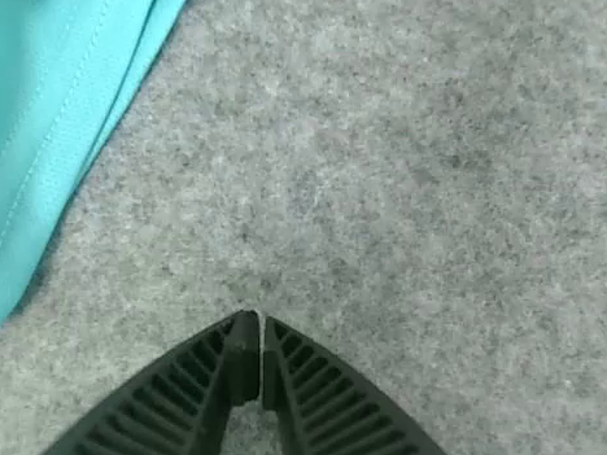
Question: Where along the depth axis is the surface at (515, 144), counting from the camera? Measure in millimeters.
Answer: I'd estimate 160 mm.

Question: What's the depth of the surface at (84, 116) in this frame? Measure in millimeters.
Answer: It's about 163 mm away.

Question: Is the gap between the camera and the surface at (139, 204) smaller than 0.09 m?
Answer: no

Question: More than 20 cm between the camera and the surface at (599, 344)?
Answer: no

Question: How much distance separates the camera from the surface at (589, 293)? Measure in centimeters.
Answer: The camera is 15.6 cm from the surface at (589, 293).

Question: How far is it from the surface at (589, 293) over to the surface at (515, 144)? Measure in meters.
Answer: Looks like 0.044 m.

